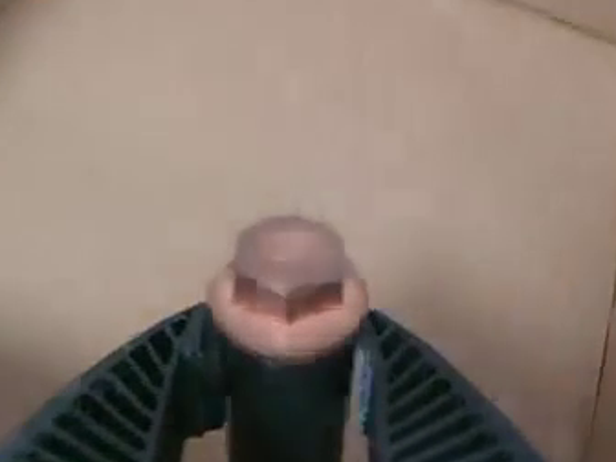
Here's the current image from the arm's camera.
depth of pixel (8, 393):
17.9 cm
estimated 3D distance, pixel (246, 142) to pixel (46, 250):
5.7 cm
line length pixel (83, 147) to pixel (316, 35):
7.3 cm
camera depth of pixel (523, 41):
24.3 cm
nearer item, pixel (46, 250) vs pixel (316, 35):
Pixel (46, 250)
